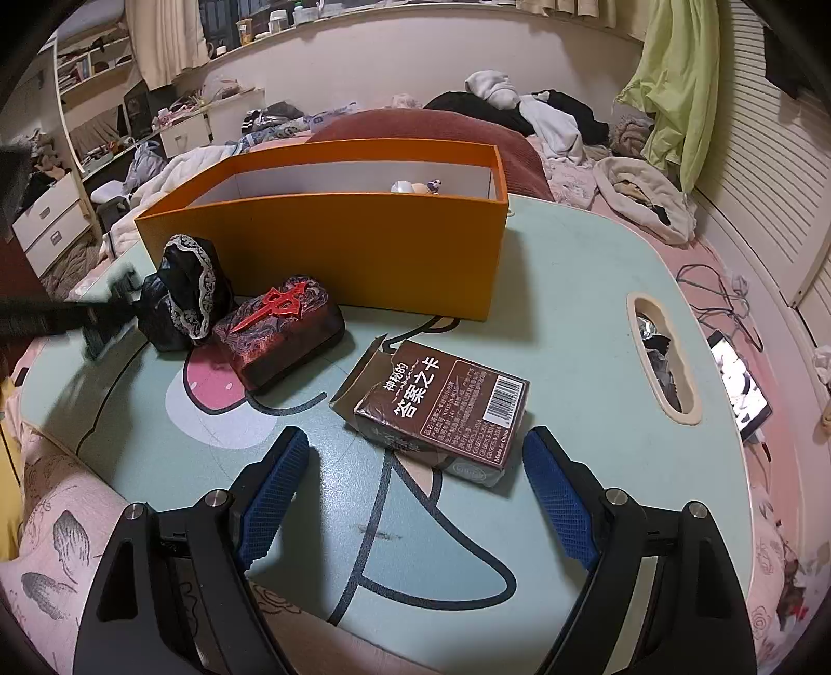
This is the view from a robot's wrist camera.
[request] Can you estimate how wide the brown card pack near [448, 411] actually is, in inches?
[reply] About 1.6 in.
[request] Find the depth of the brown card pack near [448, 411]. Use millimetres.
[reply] Looks like 108 mm.
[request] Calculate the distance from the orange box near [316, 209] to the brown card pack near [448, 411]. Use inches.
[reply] Roughly 4.0 in.
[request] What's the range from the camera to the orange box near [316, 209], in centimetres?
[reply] I'd estimate 12.9 cm.
